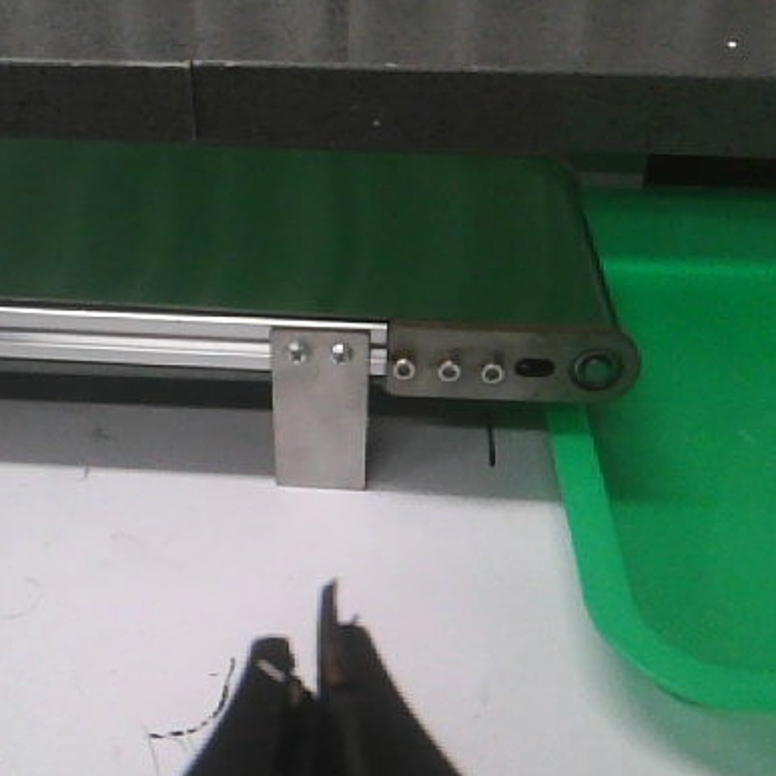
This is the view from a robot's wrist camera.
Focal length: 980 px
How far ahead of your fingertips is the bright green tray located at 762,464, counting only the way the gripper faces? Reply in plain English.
Roughly 24.6 centimeters.
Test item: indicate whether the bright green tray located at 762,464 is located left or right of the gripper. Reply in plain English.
Right, that's it.
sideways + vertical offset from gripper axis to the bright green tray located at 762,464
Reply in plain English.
Move 16.9 centimeters right and 6.8 centimeters down.
